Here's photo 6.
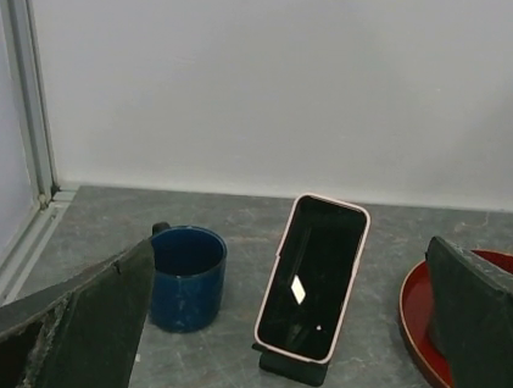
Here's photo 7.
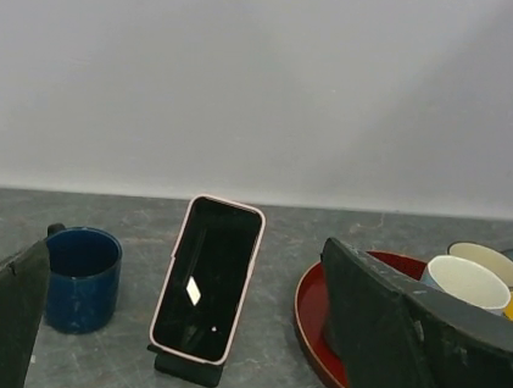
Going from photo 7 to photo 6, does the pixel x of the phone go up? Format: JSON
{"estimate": "yes"}
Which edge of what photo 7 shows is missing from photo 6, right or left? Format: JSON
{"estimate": "right"}
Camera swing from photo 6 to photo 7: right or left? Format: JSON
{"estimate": "right"}
